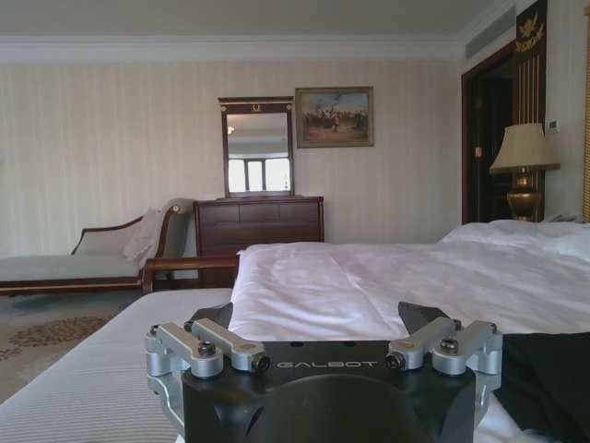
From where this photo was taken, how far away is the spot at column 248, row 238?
327 cm
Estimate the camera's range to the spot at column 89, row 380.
82 cm
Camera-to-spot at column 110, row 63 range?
355 cm
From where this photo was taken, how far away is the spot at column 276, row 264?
131 cm
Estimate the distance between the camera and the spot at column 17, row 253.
360 cm
